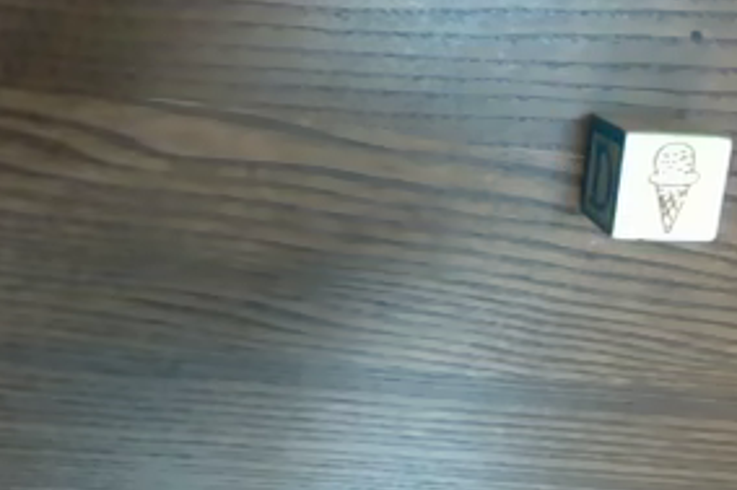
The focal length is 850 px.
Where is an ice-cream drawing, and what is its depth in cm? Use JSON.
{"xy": [678, 159], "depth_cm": 22.3}
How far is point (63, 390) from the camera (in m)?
0.245
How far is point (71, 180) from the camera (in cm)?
22.6
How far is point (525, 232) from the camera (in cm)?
25.4
